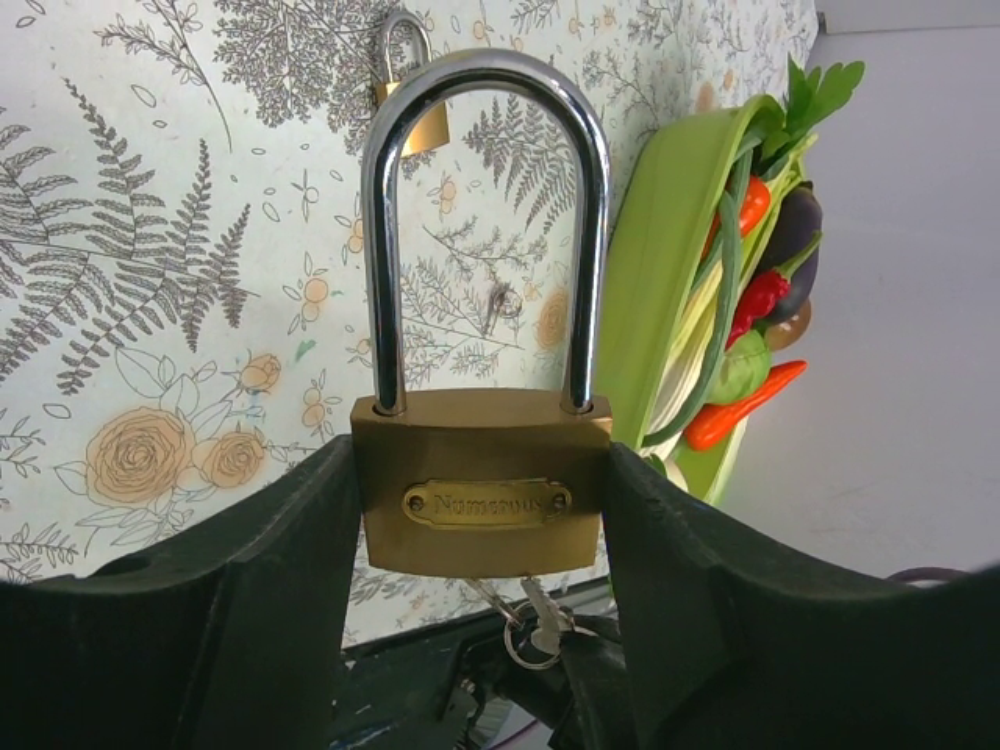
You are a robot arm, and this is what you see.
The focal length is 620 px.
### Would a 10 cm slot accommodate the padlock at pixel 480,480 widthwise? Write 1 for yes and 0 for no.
1

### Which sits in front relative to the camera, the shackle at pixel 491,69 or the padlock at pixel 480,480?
the shackle

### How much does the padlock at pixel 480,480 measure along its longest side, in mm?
112 mm

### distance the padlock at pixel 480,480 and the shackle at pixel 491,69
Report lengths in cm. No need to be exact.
8 cm

